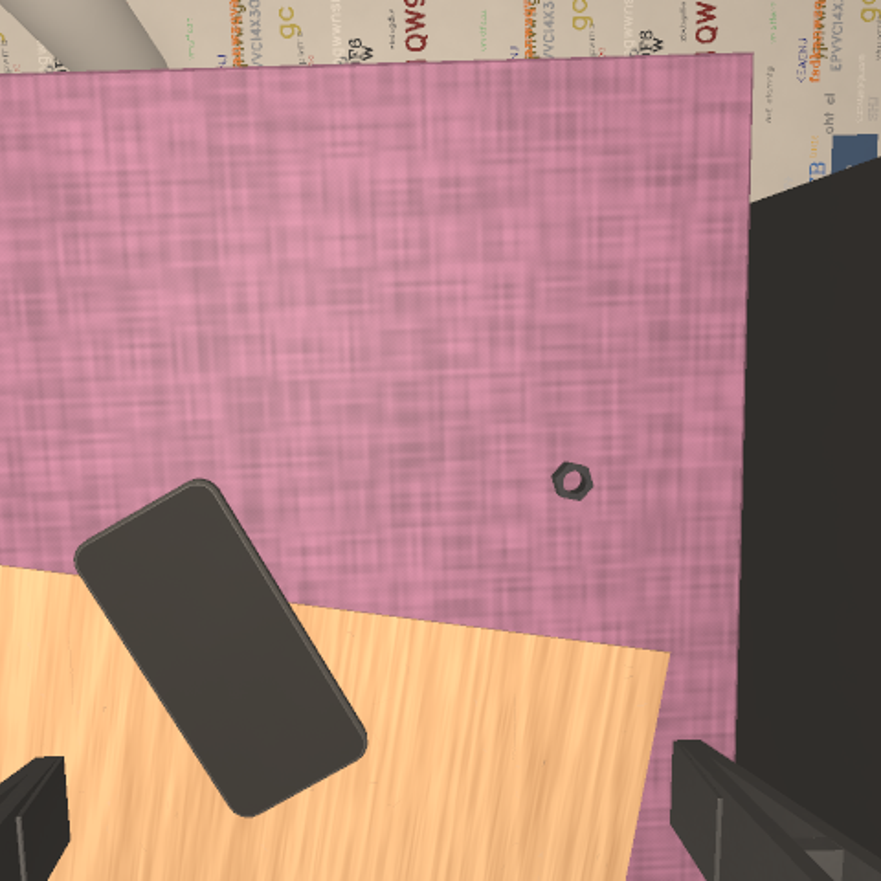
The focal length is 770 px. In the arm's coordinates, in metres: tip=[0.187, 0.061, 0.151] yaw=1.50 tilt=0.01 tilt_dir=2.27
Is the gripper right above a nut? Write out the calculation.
Nut: pixel (579, 489)
Spot straight below the gripper: (358, 491)
Gap right in the picture ≈ 0.103 m
Gap up in the picture ≈ -0.001 m
Picture right, in the arm's axes = (cos(yaw), sin(yaw)) = (cos(1.50), sin(1.50)) = (0.071, 0.997)
Picture up, in the arm's axes = (-sin(yaw), cos(yaw)) = (-0.997, 0.071)
Move = gap right × picture right + gap up × picture up = 0.103 × (0.071, 0.997) + (-0.001) × (-0.997, 0.071) = (0.008, 0.103) m
New position = tip + move = (0.187, 0.061) + (0.008, 0.103) = (0.195, 0.164) m
Distance to move = √(0.008² + 0.103²) = 0.103 m
Lined up (within 0.02 m)? 0.103 ≥ 0.02, so no
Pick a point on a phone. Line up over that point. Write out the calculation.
Phone: pixel (221, 648)
Spot straight below the gripper: (358, 491)
Gap right in the picture ≈ -0.066 m
Gap up in the picture ≈ -0.071 m
Picture right, in the arm's axes = (cos(yaw), sin(yaw)) = (cos(1.50), sin(1.50)) = (0.071, 0.997)
Picture up, in the arm's axes = (-sin(yaw), cos(yaw)) = (-0.997, 0.071)
Move = gap right × picture right + gap up × picture up = -0.066 × (0.071, 0.997) + (-0.071) × (-0.997, 0.071) = (0.066, -0.071) m
New position = tip + move = (0.187, 0.061) + (0.066, -0.071) = (0.253, -0.010) m
Distance to move = √(0.066² + (-0.071)²) = 0.097 m
Already lined up (within 0.02 m)? 0.097 ≥ 0.02, so no
